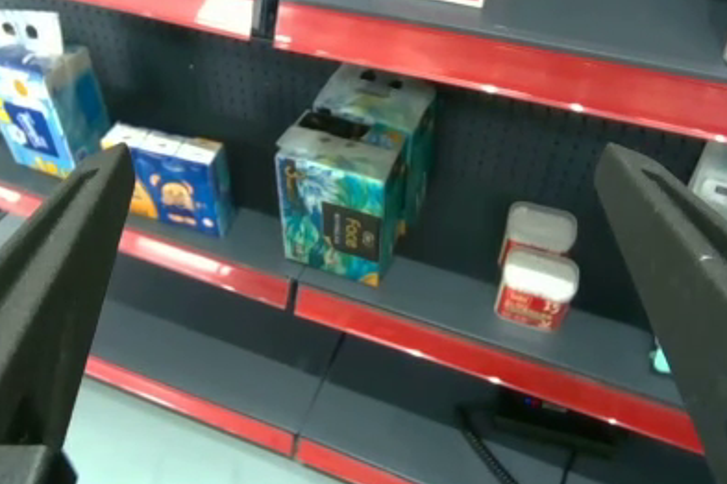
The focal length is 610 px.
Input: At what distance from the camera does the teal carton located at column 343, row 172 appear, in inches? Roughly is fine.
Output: around 26 inches
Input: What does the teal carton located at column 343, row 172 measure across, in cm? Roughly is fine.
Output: around 15 centimeters
